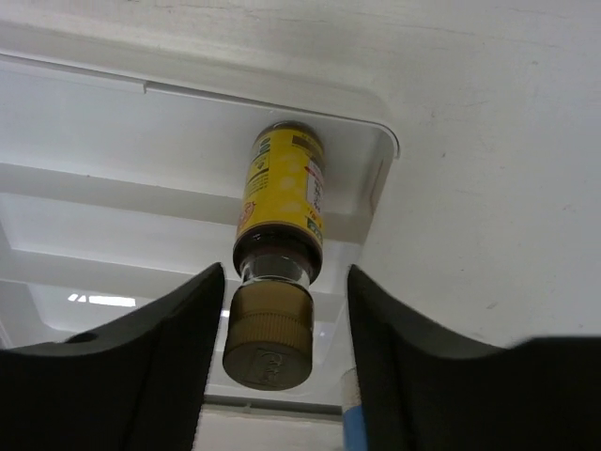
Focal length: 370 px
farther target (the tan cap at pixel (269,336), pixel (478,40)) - pixel (478,40)
